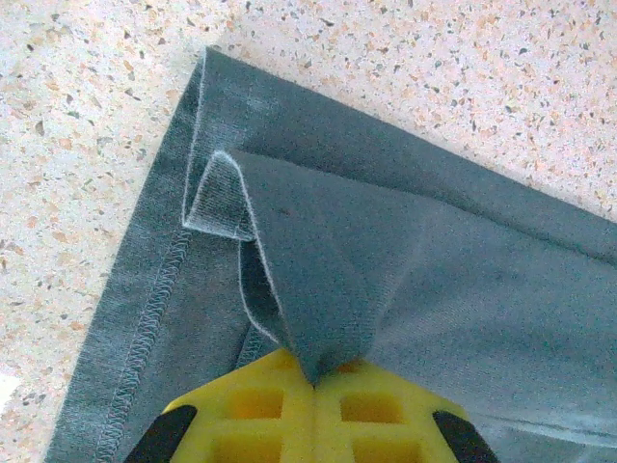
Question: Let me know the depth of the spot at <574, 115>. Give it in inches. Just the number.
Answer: 7.0

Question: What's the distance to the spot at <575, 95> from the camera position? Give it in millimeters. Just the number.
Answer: 175

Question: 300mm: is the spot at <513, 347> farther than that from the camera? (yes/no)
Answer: No

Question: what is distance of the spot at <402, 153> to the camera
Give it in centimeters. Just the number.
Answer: 15.0

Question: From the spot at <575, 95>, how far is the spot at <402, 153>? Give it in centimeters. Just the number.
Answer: 9.8

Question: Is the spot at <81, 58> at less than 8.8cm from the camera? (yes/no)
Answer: No

